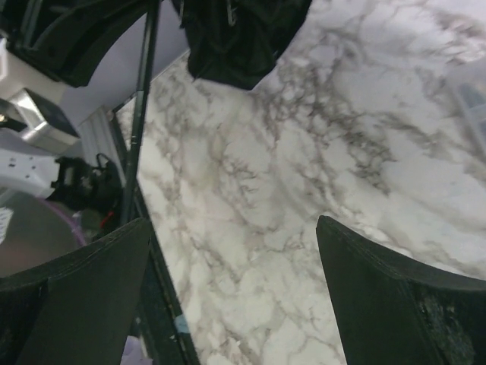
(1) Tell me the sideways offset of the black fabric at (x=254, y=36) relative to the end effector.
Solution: 0.017 metres right
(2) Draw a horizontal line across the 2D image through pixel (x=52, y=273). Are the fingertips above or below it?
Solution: above
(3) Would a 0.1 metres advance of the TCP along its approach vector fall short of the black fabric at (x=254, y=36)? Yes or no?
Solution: yes
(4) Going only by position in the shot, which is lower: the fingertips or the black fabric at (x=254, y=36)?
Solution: the fingertips
